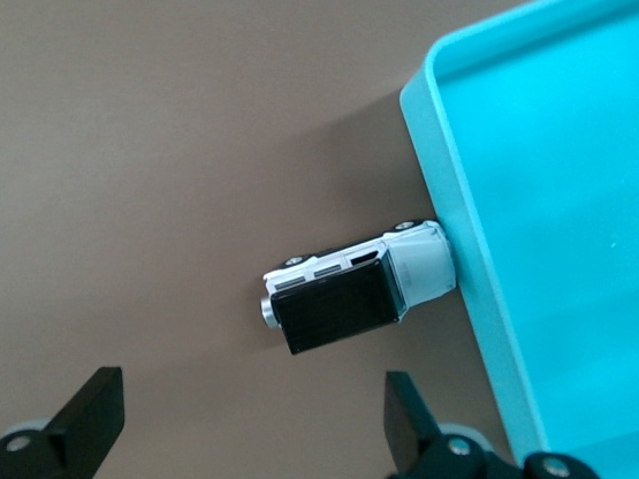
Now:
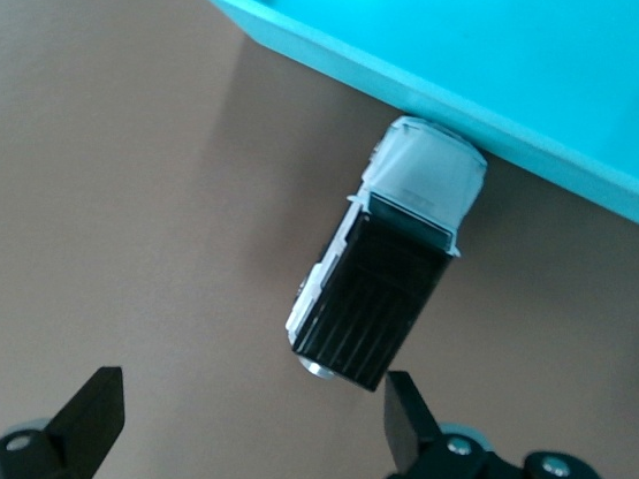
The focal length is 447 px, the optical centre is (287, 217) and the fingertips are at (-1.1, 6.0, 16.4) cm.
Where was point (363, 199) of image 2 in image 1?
[379, 248]
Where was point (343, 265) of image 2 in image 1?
[341, 275]
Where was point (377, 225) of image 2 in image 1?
[378, 270]
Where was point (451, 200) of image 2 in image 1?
[421, 290]
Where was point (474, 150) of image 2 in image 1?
[454, 274]
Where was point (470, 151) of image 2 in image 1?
[452, 273]
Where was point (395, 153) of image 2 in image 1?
[416, 240]
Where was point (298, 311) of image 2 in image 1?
[282, 274]
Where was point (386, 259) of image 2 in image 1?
[366, 292]
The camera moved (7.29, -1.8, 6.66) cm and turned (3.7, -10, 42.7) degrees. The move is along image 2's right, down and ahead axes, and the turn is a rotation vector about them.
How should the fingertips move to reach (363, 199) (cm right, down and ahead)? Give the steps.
Match in image 1: (379, 248)
Lens distortion: small
Without the rotation = (379, 248) rotated by (-3.7, 10, -42.7) degrees = (464, 173)
Disparity in x = 464 − 363 = 101 px
Pixels from centre = 464 − 287 = 177 px
Depth = (focal length × move right − pixels from centre × move ahead) ÷ disparity = (447 × 7.29 − 177 × 6.66) ÷ 101 = (3258.63 − 1178.82) ÷ 101 = 2079.81 ÷ 101 = 20.6 cm
Right of the camera = (x − centre x) × depth ÷ focal length = (363 − 287) × 20.6 ÷ 447 = 3.5 cm
Down from the camera = (y − centre y) × depth ÷ focal length = (199 − 217) × 20.6 ÷ 447 = -0.8 cm
From the fingertips = (right, down, depth) − fingertips = (3.5, -0.8, 20.6) − (-1.1, 6.0, 16.4) = (4.6, -6.8, 4.2) cm
Is that point where the fingertips would close? no
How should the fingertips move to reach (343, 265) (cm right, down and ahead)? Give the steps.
Match in image 1: (341, 275)
Lens distortion: small
Without the rotation = (341, 275) rotated by (-3.7, 10, -42.7) degrees = (454, 222)
Disparity in x = 454 − 343 = 111 px
Pixels from centre = 454 − 287 = 167 px
Depth = (focal length × move right − pixels from centre × move ahead) ÷ disparity = (447 × 7.29 − 167 × 6.66) ÷ 111 = (3258.63 − 1112.22) ÷ 111 = 2146.41 ÷ 111 = 19.3 cm
Right of the camera = (x − centre x) × depth ÷ focal length = (343 − 287) × 19.3 ÷ 447 = 2.4 cm
Down from the camera = (y − centre y) × depth ÷ focal length = (265 − 217) × 19.3 ÷ 447 = 2.1 cm
From the fingertips = (right, down, depth) − fingertips = (2.4, 2.1, 19.3) − (-1.1, 6.0, 16.4) = (3.5, -3.9, 2.9) cm
Is that point where the fingertips would close? no
